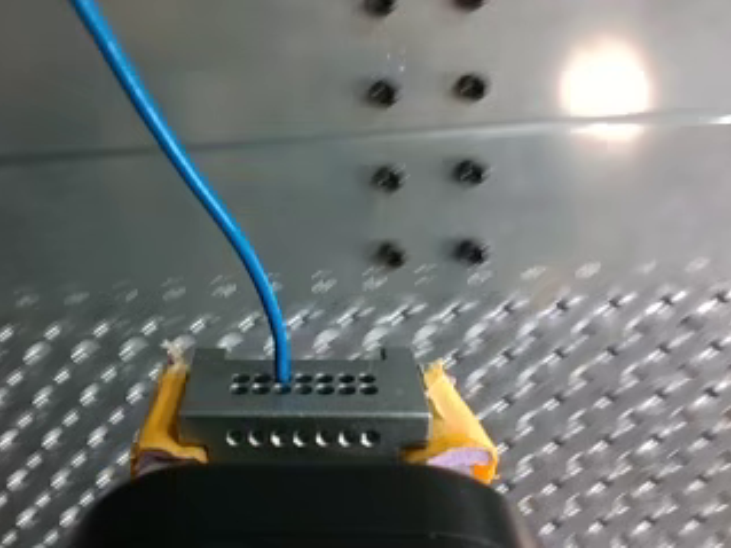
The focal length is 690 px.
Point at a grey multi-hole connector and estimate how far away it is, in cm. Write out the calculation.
Location: (349, 409)
Edges: (179, 405), (427, 405)
Size in pixels = 427 − 179 = 248 px
Actual size ≈ 4.0 cm
Depth = focal length × actual size ÷ size in pixels = 690 × 4.0 ÷ 248 = 11.1 cm
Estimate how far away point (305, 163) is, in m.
0.255
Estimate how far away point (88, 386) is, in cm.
28.9
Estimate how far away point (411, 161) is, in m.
0.252
